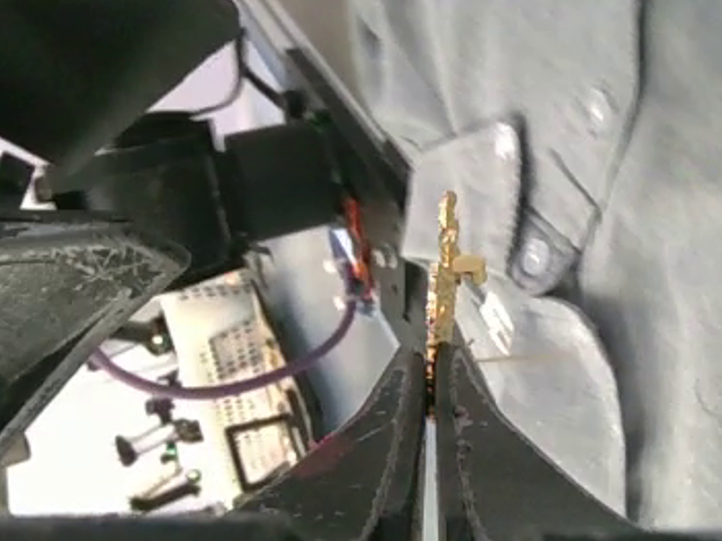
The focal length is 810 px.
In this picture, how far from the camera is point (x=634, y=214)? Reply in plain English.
Roughly 20.9 centimetres from the viewpoint.

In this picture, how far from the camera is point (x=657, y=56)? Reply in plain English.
Roughly 18.5 centimetres from the viewpoint.

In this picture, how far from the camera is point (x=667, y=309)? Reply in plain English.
Roughly 20.5 centimetres from the viewpoint.

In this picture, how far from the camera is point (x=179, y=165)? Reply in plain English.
Roughly 40.6 centimetres from the viewpoint.

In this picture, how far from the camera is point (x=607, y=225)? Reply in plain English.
Roughly 22.2 centimetres from the viewpoint.

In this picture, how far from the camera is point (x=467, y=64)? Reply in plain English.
Roughly 27.7 centimetres from the viewpoint.

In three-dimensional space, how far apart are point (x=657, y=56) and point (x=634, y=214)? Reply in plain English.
About 4.4 centimetres.

